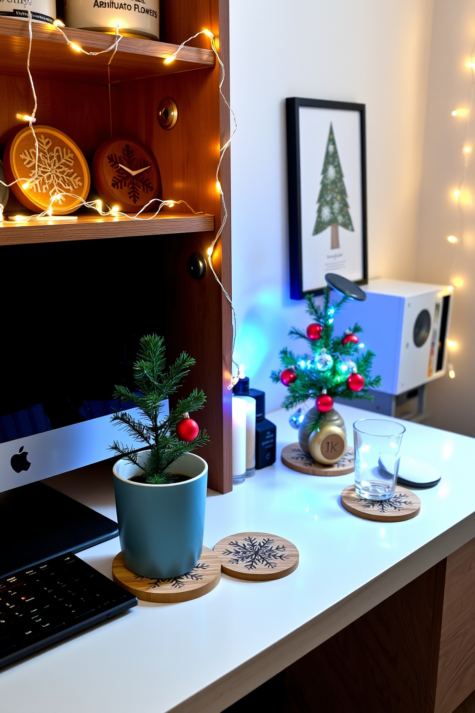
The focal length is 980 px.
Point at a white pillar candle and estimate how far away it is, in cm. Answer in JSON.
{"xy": [238, 438], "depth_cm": 117.1}
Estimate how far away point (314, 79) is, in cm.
144.1
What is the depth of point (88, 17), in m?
0.986
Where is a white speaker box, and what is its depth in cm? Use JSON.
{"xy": [401, 330], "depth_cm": 154.8}
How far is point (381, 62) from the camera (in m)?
1.584
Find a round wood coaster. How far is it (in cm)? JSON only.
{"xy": [173, 584], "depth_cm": 95.4}
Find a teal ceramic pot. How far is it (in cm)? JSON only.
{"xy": [162, 518], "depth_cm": 94.3}
